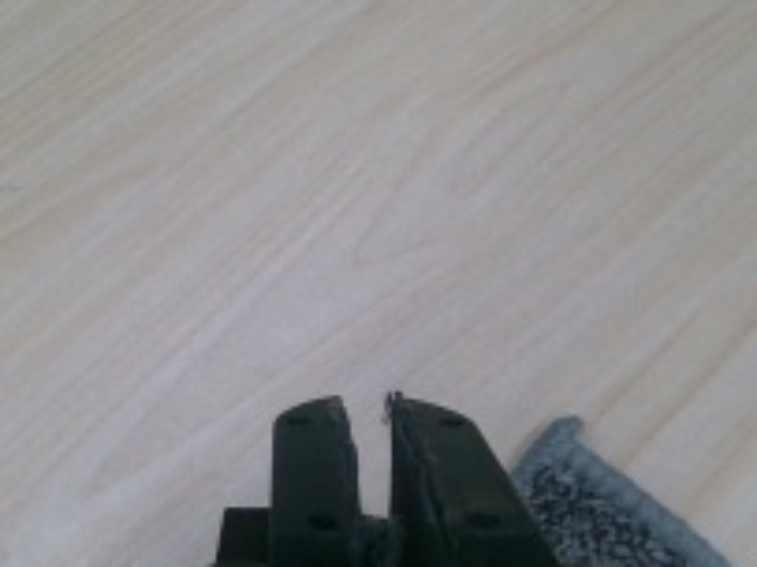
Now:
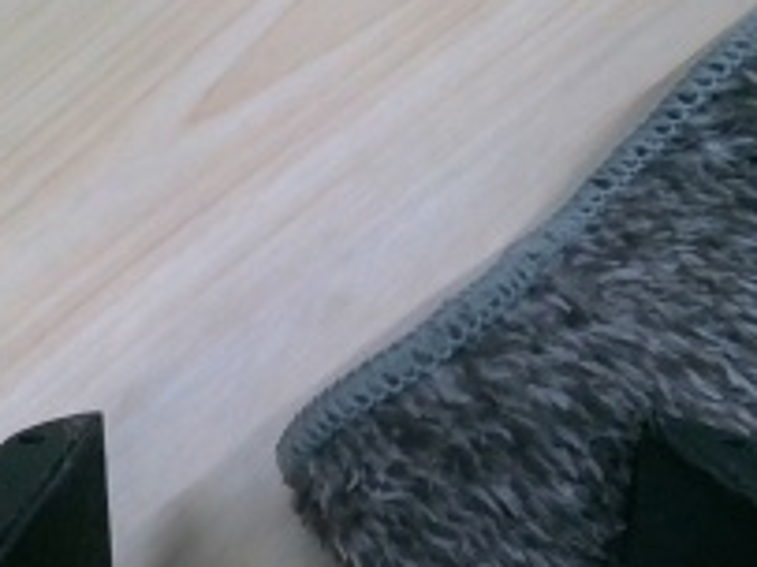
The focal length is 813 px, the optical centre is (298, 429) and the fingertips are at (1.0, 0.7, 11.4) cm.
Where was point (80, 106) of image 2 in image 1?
[3, 474]
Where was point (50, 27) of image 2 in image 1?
out of view
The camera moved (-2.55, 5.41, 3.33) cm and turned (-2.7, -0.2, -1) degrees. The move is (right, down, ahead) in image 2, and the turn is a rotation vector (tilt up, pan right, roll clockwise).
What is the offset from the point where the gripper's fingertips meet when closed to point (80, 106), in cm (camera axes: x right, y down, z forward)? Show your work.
In image 1: (3, 474)
Lens distortion: small
Without the rotation = (3, 474) rotated by (2.7, 0.2, 1) degrees = (6, 430)
Shift in y = 430 - 106 = 324 px
Pixels from centre = 430 - 429 = 1 px
Depth = (focal length * move down - pixels from centre * move ahead) / shift = (813 * 5.41 - 1 * 3.33) / 324 = (4398.33 - 3.33) / 324 = 4395 / 324 = 13.6 cm
Right of the camera = (x - centre x) * depth / focal length = (80 - 298) * 13.6 / 813 = -3.6 cm
Down from the camera = (y - centre y) * depth / focal length = (106 - 429) * 13.6 / 813 = -5.4 cm
Offset = (right, down, depth) - fingertips = (-3.6, -5.4, 13.6) - (1.0, 0.7, 11.4) = (-4.6, -6.1, 2.2) cm
Would the fingertips close on that exact spot? no
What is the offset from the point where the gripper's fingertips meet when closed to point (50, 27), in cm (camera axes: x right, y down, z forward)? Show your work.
In image 1: out of view, so can't triangulate
Depth ~ 14.1 cm
Right of the camera = (x - centre x) * depth / focal length = (50 - 298) * 14.1 / 813 = -4.3 cm
Down from the camera = (y - centre y) * depth / focal length = (27 - 429) * 14.1 / 813 = -7.0 cm
Offset = (right, down, depth) - fingertips = (-4.3, -7.0, 14.1) - (1.0, 0.7, 11.4) = (-5.3, -7.7, 2.7) cm
Would the fingertips close on that exact spot? no
